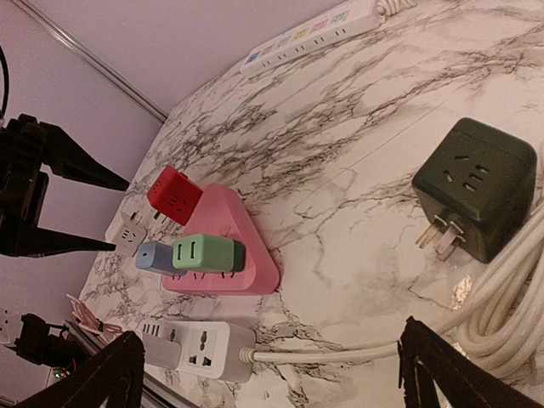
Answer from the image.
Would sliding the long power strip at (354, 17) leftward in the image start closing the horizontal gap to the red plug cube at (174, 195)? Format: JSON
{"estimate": "yes"}
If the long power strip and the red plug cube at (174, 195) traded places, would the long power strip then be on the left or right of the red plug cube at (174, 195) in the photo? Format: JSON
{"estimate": "left"}
